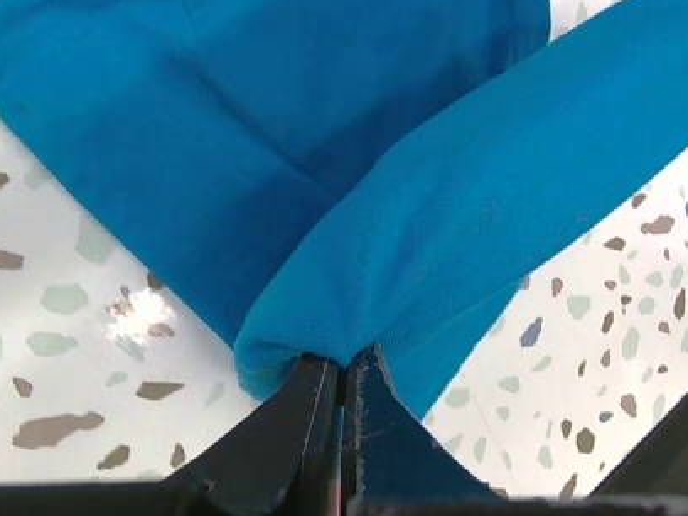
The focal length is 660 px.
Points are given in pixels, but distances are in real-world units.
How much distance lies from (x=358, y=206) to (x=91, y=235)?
0.462 ft

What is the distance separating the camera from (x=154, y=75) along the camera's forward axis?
24.5 centimetres

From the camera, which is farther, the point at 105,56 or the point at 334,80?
the point at 334,80

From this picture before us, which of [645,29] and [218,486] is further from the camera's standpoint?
[645,29]

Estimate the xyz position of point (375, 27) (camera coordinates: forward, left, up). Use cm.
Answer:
(28.5, -1.4, 10.1)

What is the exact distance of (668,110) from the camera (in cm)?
17.2

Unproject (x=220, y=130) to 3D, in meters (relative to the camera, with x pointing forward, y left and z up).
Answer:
(0.261, 0.049, 0.050)

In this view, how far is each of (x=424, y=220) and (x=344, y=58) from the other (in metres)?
0.158

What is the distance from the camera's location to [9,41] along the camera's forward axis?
0.222 meters

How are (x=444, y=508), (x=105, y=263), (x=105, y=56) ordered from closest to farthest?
(x=444, y=508) < (x=105, y=56) < (x=105, y=263)

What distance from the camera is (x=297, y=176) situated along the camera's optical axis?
275 millimetres

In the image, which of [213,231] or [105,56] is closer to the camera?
[105,56]

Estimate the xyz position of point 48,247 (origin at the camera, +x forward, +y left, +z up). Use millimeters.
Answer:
(245, 108, 4)

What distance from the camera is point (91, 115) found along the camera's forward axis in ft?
0.778

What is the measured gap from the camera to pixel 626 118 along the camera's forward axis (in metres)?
0.166

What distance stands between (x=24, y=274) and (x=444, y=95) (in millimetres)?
191

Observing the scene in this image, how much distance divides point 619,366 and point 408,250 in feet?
1.008

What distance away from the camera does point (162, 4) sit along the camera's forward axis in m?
0.242

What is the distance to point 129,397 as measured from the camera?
267mm

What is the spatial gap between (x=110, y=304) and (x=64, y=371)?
30mm

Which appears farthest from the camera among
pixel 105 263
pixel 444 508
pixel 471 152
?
pixel 105 263

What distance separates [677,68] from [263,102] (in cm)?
15.7

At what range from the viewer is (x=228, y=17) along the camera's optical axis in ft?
0.833
